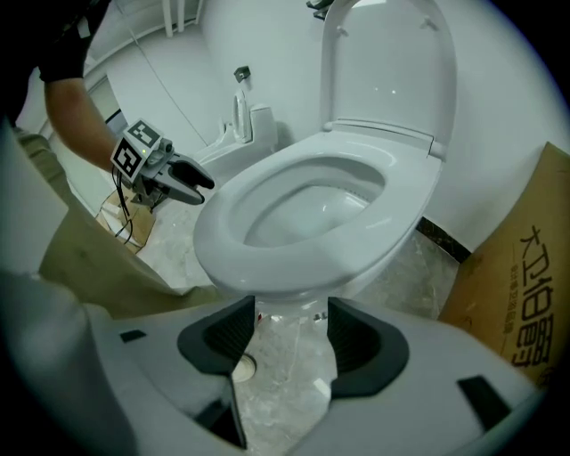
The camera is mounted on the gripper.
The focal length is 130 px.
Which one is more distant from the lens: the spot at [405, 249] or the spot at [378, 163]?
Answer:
The spot at [405, 249].
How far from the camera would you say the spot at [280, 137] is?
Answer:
1191 mm.
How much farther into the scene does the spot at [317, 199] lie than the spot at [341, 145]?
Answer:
123 mm.
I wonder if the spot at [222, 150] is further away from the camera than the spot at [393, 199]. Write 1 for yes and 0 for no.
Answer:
1
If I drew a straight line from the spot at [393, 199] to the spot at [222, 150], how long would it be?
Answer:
1391 mm.
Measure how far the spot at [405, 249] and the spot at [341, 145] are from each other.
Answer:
573 mm.
